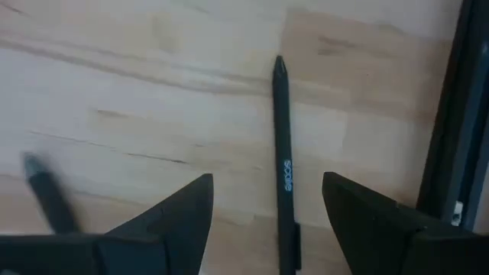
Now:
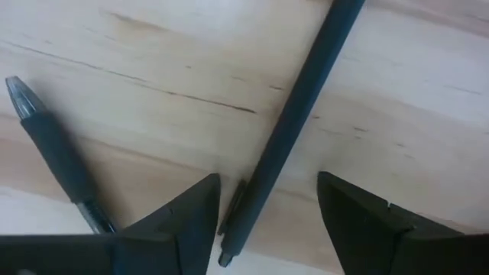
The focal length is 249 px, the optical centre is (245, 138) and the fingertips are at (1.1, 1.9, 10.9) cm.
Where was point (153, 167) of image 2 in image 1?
[117, 207]
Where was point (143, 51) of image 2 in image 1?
[110, 128]
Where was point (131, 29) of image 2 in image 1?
[104, 117]
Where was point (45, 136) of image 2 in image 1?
[42, 187]
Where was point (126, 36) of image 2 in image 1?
[101, 121]
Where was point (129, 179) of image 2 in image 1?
[97, 218]
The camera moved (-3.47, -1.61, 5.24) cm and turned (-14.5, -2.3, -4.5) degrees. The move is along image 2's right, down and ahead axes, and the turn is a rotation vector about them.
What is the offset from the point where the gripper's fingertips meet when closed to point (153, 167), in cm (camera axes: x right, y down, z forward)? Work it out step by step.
In image 1: (117, 207)
Lens distortion: small
Without the rotation = (117, 207) rotated by (14.5, 2.3, 4.5) degrees = (131, 132)
Parallax in y = 132 - 167 = -35 px
Pixels from centre = 132 - 138 = -6 px
Depth = (focal length * move down - pixels from centre * move ahead) / parallax = (249 * (-1.61) - (-6) * 5.24) / (-35) = (-400.89 - (-31.44)) / (-35) = -369.45 / (-35) = 10.6 cm
Right of the camera = (x - centre x) * depth / focal length = (153 - 245) * 10.6 / 249 = -3.9 cm
Down from the camera = (y - centre y) * depth / focal length = (167 - 138) * 10.6 / 249 = 1.2 cm
From the fingertips = (right, down, depth) - fingertips = (-3.9, 1.2, 10.6) - (1.1, 1.9, 10.9) = (-5.0, -0.7, -0.3) cm
Is that point where the fingertips would close? maybe
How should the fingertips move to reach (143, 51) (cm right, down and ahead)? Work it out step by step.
In image 1: (110, 128)
Lens distortion: small
Without the rotation = (110, 128) rotated by (14.5, 2.3, 4.5) degrees = (120, 53)
Parallax in x = 120 - 143 = -23 px
Pixels from centre = 120 - 245 = -125 px
Depth = (focal length * move right - pixels from centre * move ahead) / parallax = (249 * (-3.47) - (-125) * 5.24) / (-23) = (-864.03 - (-655)) / (-23) = -209.03 / (-23) = 9.1 cm
Right of the camera = (x - centre x) * depth / focal length = (143 - 245) * 9.1 / 249 = -3.7 cm
Down from the camera = (y - centre y) * depth / focal length = (51 - 138) * 9.1 / 249 = -3.2 cm
From the fingertips = (right, down, depth) - fingertips = (-3.7, -3.2, 9.1) - (1.1, 1.9, 10.9) = (-4.8, -5.1, -1.8) cm
Is that point where the fingertips would close? no
